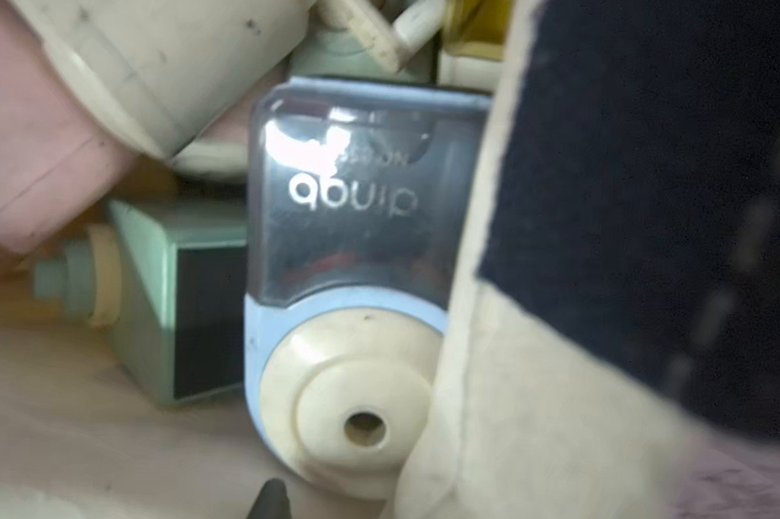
1. Would a block dropped immediately to the image-left of the grey-green boxy sharpener seen at (179, 292) crowd the space between the grey-green boxy sharpener seen at (179, 292) and the light blue boxy sharpener seen at (351, 211)?
no
2. If the gripper needs to reach the grey-green boxy sharpener seen at (179, 292), does it go right or left from the camera's viewpoint?
left
3. Turn the image a quarter turn counterclockwise. Which of the grey-green boxy sharpener seen at (179, 292) or the light blue boxy sharpener seen at (351, 211) would then be further right?
the grey-green boxy sharpener
